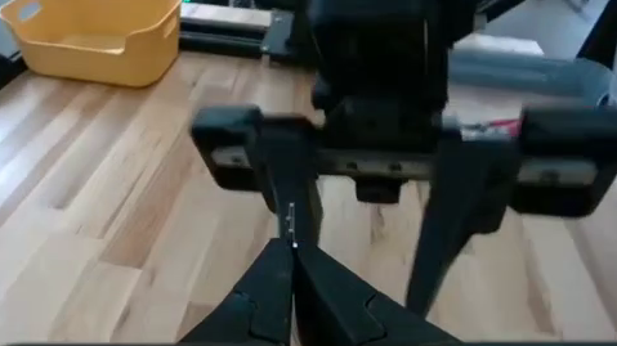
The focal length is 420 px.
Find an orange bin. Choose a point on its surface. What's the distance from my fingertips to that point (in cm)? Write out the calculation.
Where the fingertips would meet: pixel (295, 259), depth ≈ 11.0 cm
Orange bin: pixel (94, 30), depth ≈ 61.8 cm
Ahead = object depth − fingertip depth = 61.8 − 11.0 = 50.8 cm
Right of the fingertips ≈ -25.1 cm
Down from the fingertips ≈ -25.2 cm
Straight-line distance = √(ahead² + right² + down²) = √(50.8² + (-25.1)² + (-25.2)²) = 62.0 cm
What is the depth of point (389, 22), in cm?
14.5
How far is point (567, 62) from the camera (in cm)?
51.1
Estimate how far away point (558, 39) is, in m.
2.894
